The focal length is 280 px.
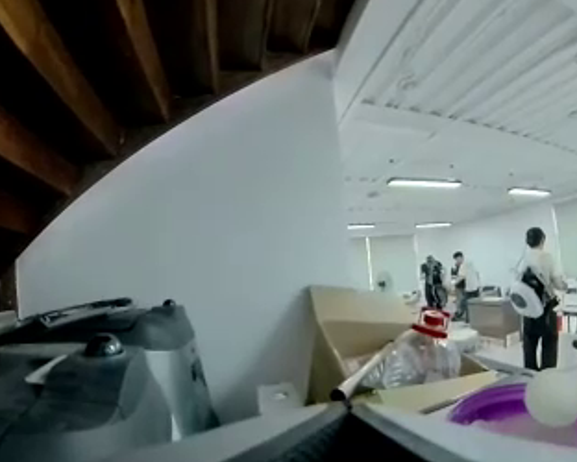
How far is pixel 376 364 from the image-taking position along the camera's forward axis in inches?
30.98

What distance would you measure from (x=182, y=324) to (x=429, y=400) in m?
0.796

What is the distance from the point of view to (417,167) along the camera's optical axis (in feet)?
11.286

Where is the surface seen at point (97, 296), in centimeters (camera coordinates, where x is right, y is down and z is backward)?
(-89.4, 27.6, -119.1)

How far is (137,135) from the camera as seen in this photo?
1.269 metres

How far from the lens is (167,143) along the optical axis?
132.1cm

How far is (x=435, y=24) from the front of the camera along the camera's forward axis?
4.490ft

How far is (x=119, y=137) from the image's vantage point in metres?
1.225

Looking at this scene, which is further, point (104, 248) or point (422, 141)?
point (422, 141)

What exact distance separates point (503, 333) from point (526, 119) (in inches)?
117.36

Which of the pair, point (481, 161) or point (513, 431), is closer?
point (513, 431)

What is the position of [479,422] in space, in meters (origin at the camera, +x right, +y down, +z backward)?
(0.184, 0.191, -0.195)

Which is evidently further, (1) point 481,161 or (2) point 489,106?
(1) point 481,161

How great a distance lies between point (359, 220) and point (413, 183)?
140.8cm

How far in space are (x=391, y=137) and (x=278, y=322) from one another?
92.14 inches

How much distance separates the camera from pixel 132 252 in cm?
124.3

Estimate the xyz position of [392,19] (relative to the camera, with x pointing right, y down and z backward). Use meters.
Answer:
(0.458, -1.064, -1.158)

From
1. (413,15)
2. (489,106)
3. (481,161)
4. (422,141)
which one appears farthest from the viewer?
(481,161)

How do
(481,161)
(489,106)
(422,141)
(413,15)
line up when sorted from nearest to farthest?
1. (413,15)
2. (489,106)
3. (422,141)
4. (481,161)

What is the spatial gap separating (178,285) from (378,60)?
160.4cm

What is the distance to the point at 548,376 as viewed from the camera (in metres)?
0.132

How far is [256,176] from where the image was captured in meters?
1.393

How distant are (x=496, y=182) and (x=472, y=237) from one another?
139.4 cm
